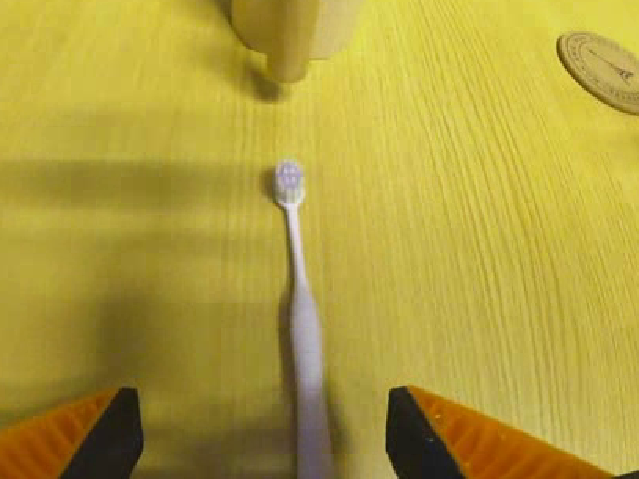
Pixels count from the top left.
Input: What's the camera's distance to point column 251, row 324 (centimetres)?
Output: 18.7 cm.
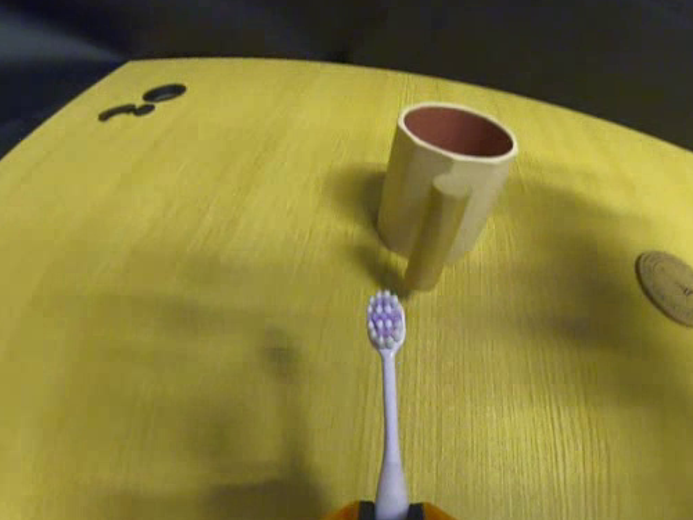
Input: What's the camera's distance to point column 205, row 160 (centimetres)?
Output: 37.0 cm.
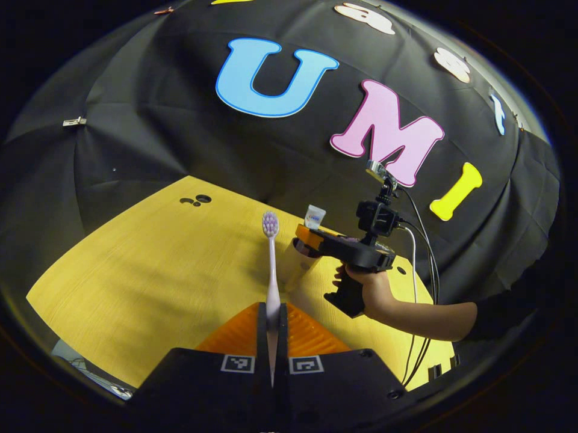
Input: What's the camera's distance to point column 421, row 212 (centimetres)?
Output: 64.4 cm.
